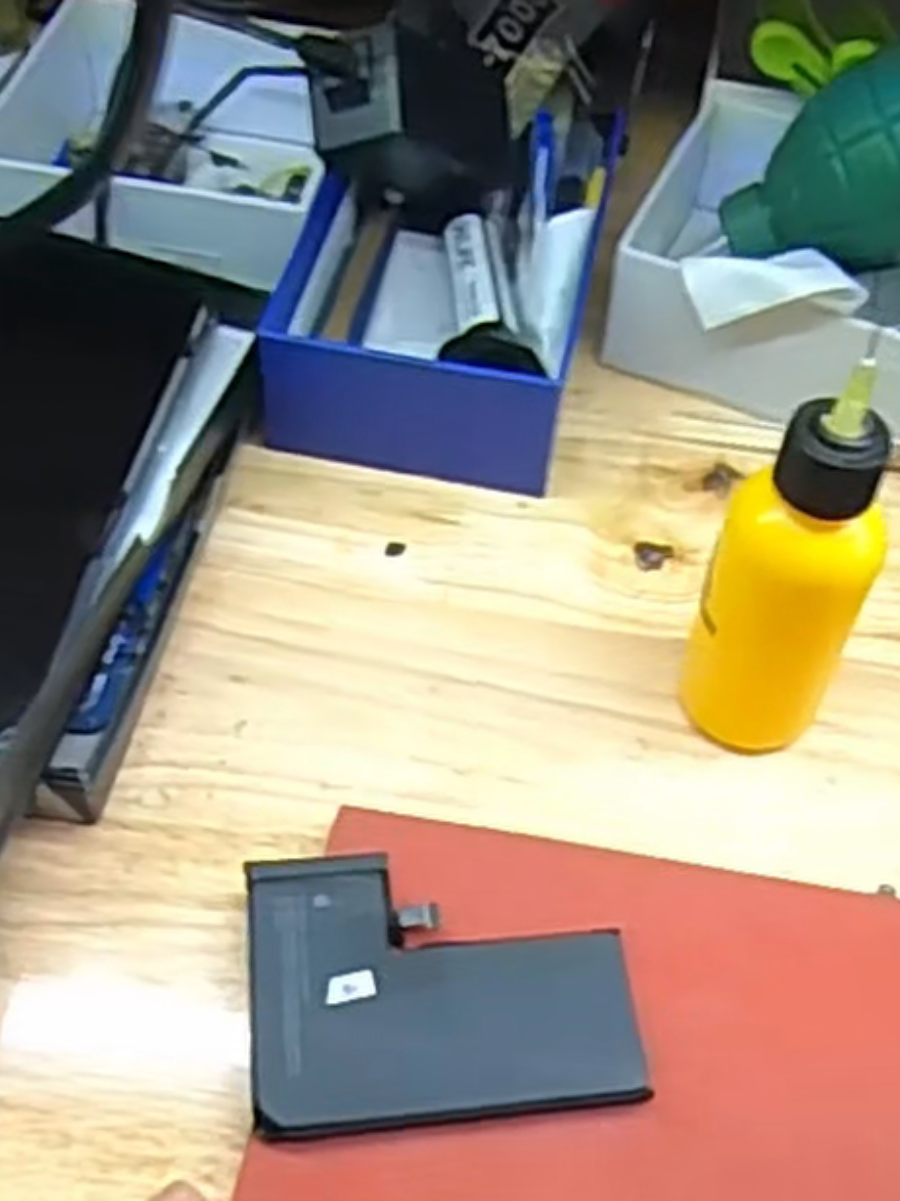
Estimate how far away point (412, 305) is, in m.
0.406
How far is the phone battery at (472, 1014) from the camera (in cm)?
28.5
